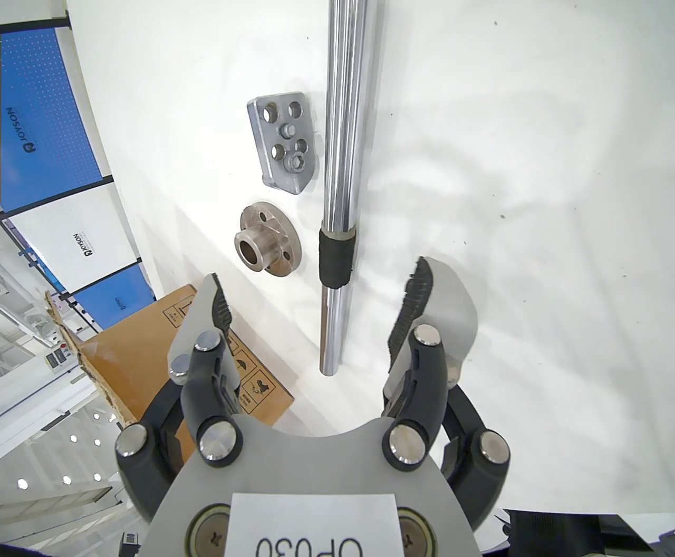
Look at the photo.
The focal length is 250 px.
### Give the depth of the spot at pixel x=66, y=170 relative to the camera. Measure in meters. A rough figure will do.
2.2 m

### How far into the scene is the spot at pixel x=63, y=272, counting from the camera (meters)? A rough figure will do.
2.8 m

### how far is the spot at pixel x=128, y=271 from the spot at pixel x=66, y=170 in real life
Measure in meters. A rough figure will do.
1.6 m

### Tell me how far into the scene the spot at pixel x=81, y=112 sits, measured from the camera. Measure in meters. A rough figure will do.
2.0 m

